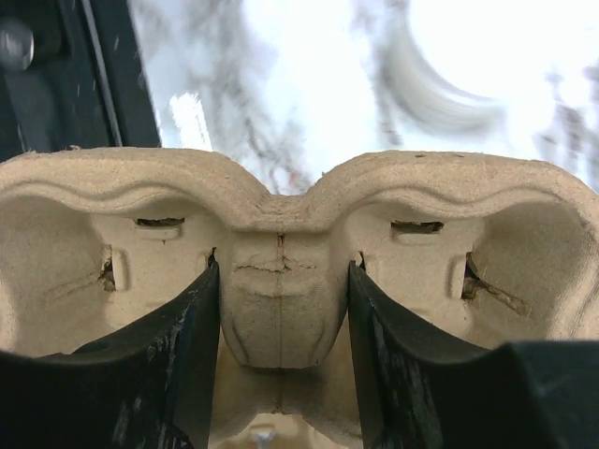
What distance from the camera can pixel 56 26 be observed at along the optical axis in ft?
0.856

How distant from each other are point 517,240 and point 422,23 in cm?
15.1

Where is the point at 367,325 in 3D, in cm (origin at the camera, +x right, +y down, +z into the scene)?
(1.6, 2.5, 9.2)

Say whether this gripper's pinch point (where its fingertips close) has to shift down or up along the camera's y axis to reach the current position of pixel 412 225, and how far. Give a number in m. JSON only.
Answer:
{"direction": "up", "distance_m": 0.020}

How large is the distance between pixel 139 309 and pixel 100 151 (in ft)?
0.246

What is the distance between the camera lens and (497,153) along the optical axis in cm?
27.7

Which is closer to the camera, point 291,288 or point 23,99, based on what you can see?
point 291,288

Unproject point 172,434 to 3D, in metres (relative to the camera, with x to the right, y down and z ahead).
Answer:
(-0.028, 0.045, 0.079)

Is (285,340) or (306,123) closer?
(285,340)

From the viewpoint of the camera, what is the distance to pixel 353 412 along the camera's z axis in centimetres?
12.6

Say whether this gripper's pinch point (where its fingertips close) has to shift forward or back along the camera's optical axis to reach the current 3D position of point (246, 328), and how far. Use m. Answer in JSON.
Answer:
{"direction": "back", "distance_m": 0.029}

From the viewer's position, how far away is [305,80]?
0.270 meters

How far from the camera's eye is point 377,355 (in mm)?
79

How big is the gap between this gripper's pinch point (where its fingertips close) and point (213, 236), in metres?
0.034

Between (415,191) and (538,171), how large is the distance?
0.037m

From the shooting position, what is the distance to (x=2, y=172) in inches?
4.26

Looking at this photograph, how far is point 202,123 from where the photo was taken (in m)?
0.272

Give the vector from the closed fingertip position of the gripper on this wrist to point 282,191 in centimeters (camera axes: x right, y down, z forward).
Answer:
(-0.9, -4.6, 12.8)

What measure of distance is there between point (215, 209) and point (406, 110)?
20.8cm

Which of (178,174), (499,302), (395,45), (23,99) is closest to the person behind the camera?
(178,174)

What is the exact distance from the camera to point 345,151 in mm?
275

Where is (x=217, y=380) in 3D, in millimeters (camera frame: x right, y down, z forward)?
(-29, 54, 127)

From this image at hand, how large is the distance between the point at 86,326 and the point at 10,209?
0.199ft

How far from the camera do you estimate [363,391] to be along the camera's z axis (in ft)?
0.322

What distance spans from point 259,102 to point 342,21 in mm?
84

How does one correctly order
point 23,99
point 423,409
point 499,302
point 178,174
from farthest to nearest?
point 23,99 → point 499,302 → point 178,174 → point 423,409

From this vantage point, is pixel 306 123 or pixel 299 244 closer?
pixel 299 244
